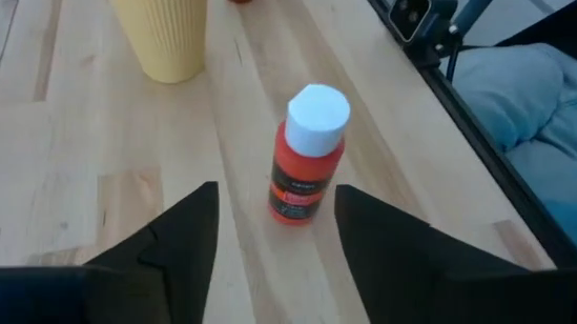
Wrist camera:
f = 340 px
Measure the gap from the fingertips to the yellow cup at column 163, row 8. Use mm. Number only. 166
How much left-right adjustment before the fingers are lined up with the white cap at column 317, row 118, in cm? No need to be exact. right by 2
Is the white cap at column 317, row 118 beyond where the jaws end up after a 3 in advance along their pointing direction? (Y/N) N.
